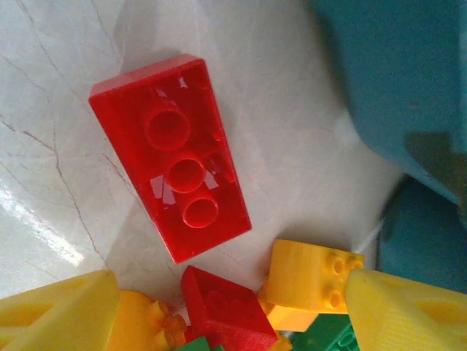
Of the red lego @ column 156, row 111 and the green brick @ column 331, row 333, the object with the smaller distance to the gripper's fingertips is the red lego.
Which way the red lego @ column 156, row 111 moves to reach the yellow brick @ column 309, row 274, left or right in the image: right.
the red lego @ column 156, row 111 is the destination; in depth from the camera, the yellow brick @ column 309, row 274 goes closer
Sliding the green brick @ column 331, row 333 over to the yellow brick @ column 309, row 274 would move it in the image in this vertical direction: up.
